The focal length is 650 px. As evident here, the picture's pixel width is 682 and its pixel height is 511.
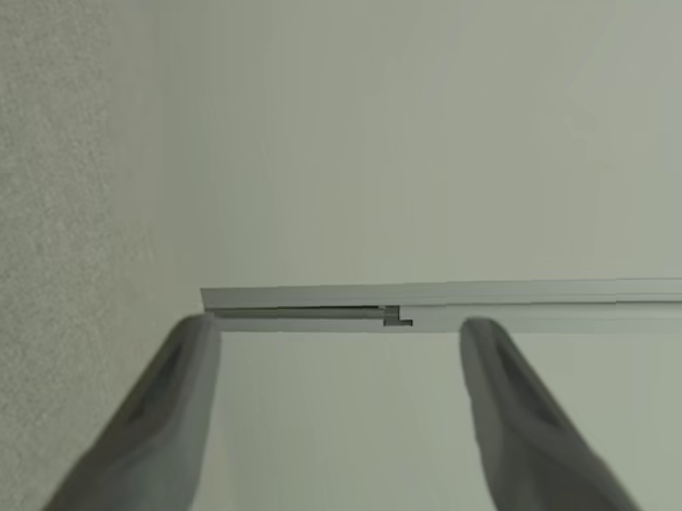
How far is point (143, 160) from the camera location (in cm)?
35.4

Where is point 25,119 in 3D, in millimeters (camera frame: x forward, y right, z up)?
(240, -114, 49)

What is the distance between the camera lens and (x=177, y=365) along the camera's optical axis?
9.5 cm

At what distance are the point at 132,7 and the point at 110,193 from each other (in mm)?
114

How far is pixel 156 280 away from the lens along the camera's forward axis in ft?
1.169

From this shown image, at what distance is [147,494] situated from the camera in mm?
75

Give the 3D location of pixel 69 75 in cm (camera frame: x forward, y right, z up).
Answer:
(27.5, -11.3, 7.5)

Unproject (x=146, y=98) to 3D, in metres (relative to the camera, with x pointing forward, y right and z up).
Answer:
(0.367, -0.108, 0.087)

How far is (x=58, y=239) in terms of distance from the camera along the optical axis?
0.842 ft

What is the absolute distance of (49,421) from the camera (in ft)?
0.789

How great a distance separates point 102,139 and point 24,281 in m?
0.096

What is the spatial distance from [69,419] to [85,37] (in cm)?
16.6

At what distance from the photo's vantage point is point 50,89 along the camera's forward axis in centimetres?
26.1

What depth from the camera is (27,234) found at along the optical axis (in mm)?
235

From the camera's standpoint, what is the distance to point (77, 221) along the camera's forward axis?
0.273 metres
